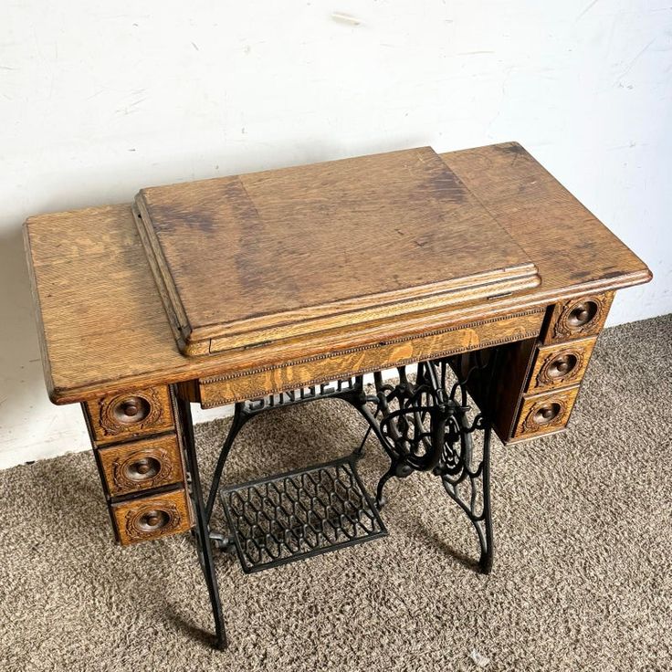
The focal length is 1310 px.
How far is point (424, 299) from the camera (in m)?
1.90
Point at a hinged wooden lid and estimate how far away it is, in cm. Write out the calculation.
Position in the image: (321, 248)
Edges: (149, 259), (508, 235)
Span in pixels = sqrt((508 - 149)^2 + (259 - 235)^2) = 360 px
Physical span ≈ 53.6 cm
Distance = focal length * physical span / span in pixels = 1310 * 53.6 / 360 = 195.0 cm
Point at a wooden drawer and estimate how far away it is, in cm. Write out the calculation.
Position in the image: (366, 358)
Edges: (188, 396), (541, 322)
Span in pixels = sqrt((541 - 188)^2 + (396 - 322)^2) = 361 px
Physical span ≈ 53.7 cm
Distance = focal length * physical span / span in pixels = 1310 * 53.7 / 361 = 194.9 cm
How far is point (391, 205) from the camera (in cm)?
205.1
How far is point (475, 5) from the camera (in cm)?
224.2
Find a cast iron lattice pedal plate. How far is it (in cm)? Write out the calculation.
Position in the image: (300, 515)
Edges: (229, 528), (372, 500)
Span in pixels = sqrt((372 - 229)^2 + (528 - 500)^2) = 146 px
Physical span ≈ 27.6 cm
Distance = focal length * physical span / span in pixels = 1310 * 27.6 / 146 = 247.6 cm
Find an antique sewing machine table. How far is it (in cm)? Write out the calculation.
Position in the image: (321, 330)
Edges: (47, 384), (650, 275)
Span in pixels = sqrt((650 - 47)^2 + (384 - 275)^2) = 613 px
Physical span ≈ 93.0 cm
Distance = focal length * physical span / span in pixels = 1310 * 93.0 / 613 = 198.7 cm
